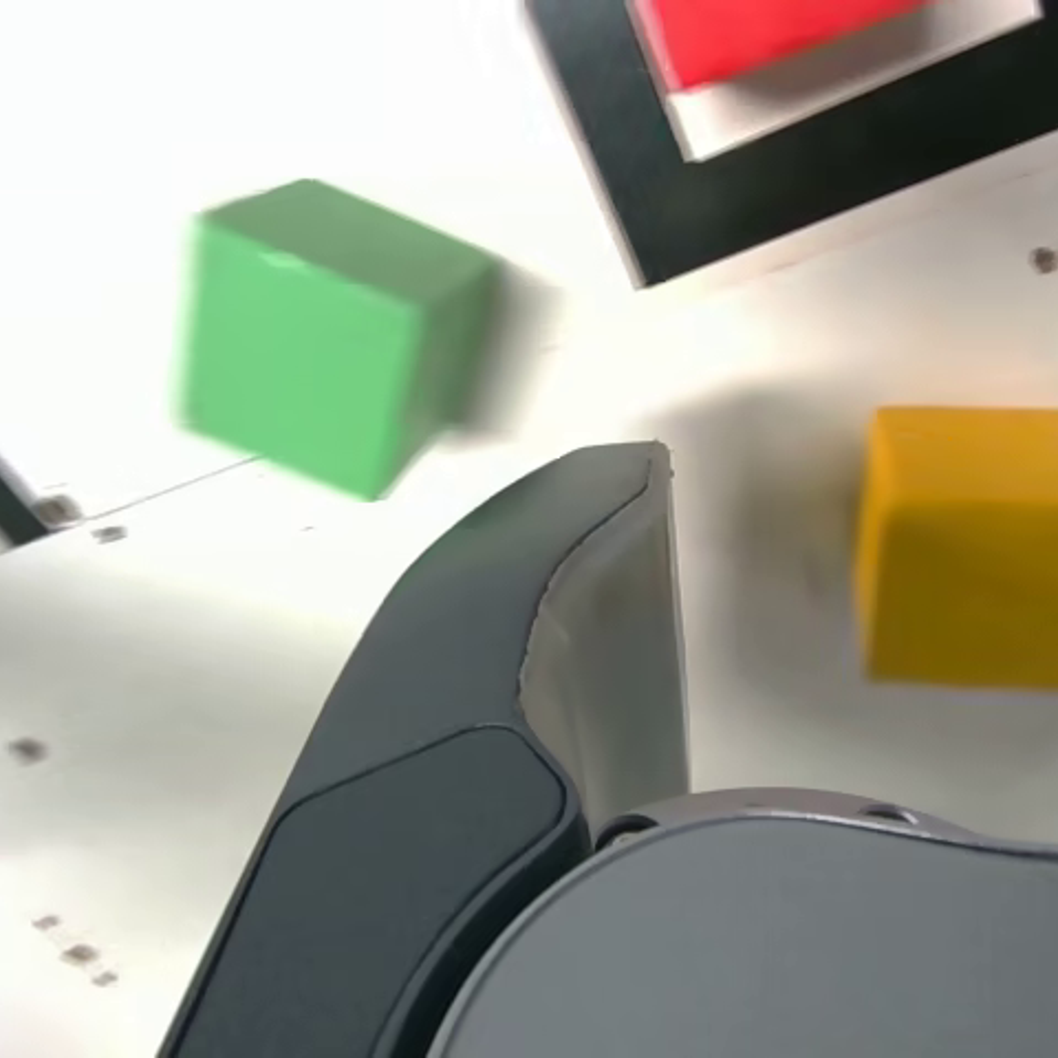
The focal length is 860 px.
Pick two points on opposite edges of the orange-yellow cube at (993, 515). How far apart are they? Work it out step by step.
Real size ≈ 5.4 cm
Opposite edges: (988, 688), (997, 409)
Size in pixels = √((997 − 988)² + (688 − 409)²) = 279 px
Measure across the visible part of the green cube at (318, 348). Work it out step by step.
Real size ≈ 5.3 cm
Opposite edges: (274, 460), (376, 205)
Size in pixels = √((376 − 274)² + (460 − 205)²) = 275 px
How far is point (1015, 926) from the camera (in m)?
0.054
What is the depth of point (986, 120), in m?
0.147
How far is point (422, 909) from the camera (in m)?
0.063
